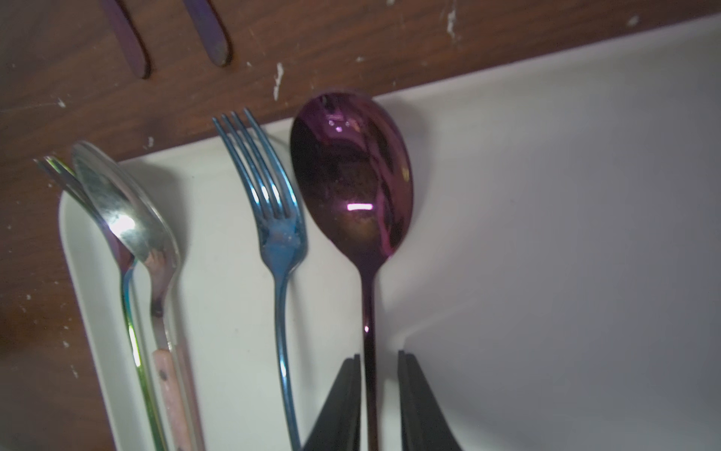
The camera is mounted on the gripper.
Which of these two is further from the camera: the spot at x=601, y=362, the spot at x=208, y=70? spot at x=208, y=70
depth check: the spot at x=200, y=273 beyond the spot at x=621, y=242? Yes
What's the range from the camera to the spot at x=456, y=377 in m? 0.093
The spot at x=601, y=362 is how far from the spot at x=621, y=242 in m? 0.035
Which has the larger distance to the camera, the spot at x=259, y=145 or the spot at x=573, y=206? spot at x=259, y=145
I want to know how far the spot at x=573, y=206 is from the spot at x=200, y=273. Give it in m. 0.157
